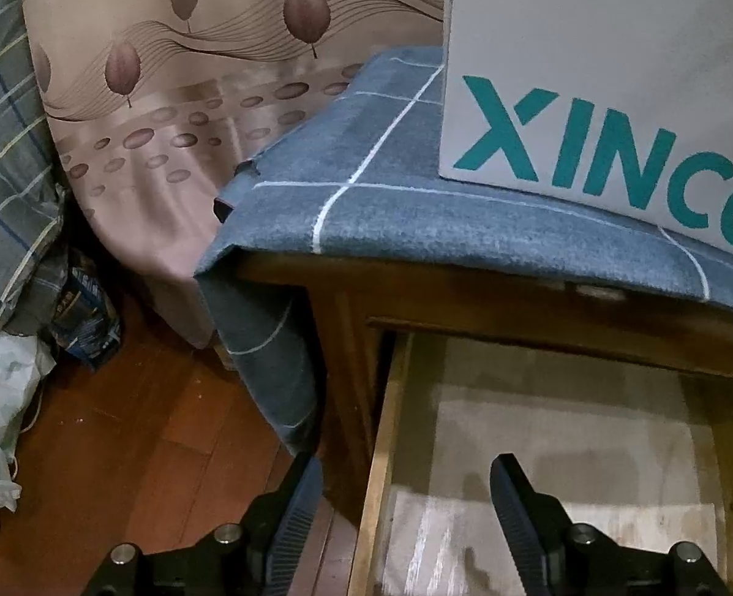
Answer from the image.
Input: Quick one: the nightstand at column 344, row 328 or the wooden floor at column 166, row 457, which is farther out from the camera?
Output: the wooden floor
Input: Any idea how far the wooden floor at column 166, row 457 is from the blue checked cloth at column 411, row 212?
Output: 63.9cm
Input: How much farther from the camera is the spot at column 113, row 396 than the spot at column 176, row 177?
Output: 15.2cm
Input: Report the depth difference of the patterned beige curtain at column 179, row 89 with respect to the white shoe box at column 626, row 89.
Output: 30.8cm
Input: what is distance of the blue checked cloth at column 411, row 212 to the camera
Output: 11.3cm
Input: Give me the direct distance from the spot at column 176, row 177 to the white shoe box at column 626, row 89.
Output: 54.7cm
